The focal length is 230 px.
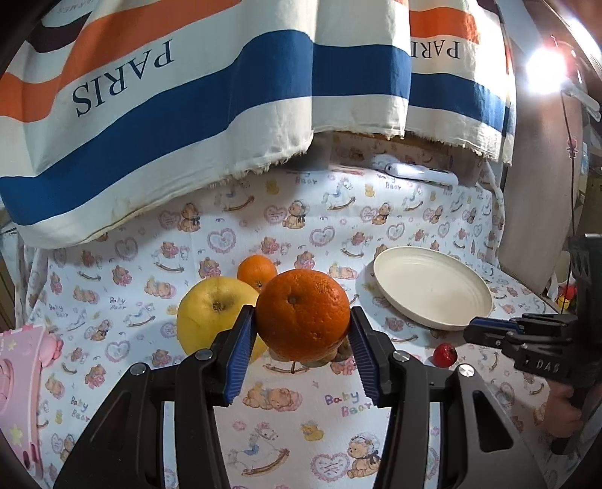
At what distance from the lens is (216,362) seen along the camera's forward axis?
0.073 m

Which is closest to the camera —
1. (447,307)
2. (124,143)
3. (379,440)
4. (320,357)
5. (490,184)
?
(320,357)

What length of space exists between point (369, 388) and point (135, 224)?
0.956ft

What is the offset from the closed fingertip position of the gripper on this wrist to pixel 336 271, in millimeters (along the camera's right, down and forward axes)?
(55, -5, 213)

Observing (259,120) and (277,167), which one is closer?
(259,120)

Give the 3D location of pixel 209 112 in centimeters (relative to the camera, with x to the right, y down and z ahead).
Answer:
(-8.4, -12.9, 17.4)

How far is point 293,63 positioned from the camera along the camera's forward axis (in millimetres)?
138

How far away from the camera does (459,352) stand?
20.4 cm

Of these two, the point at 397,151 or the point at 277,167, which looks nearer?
the point at 277,167

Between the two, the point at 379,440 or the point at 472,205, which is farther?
the point at 472,205

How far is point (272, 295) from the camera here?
11.0 cm

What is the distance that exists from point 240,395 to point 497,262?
58.5 cm

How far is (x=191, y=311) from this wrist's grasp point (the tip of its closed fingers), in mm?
92

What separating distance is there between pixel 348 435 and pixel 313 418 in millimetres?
33

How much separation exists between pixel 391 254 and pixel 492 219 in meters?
0.331

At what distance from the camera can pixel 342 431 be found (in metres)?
0.142

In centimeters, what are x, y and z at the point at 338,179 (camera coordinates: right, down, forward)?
(5.1, -9.5, 29.1)

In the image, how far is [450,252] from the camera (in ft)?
1.342

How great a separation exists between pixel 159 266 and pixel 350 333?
26.5cm

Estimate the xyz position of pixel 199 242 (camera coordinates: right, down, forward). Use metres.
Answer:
(-0.126, -0.012, 0.273)

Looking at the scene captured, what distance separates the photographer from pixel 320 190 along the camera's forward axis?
0.935ft

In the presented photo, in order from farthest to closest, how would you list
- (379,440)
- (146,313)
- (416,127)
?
(416,127) → (146,313) → (379,440)

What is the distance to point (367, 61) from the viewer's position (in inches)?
7.12

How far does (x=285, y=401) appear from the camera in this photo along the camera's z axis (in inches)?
6.61

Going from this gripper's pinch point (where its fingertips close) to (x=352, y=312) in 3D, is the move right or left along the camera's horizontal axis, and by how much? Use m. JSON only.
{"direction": "right", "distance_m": 0.028}

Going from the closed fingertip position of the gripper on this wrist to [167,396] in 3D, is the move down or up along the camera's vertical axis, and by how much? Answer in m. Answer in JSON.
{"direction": "down", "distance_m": 0.018}

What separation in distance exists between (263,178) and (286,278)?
18.8 cm
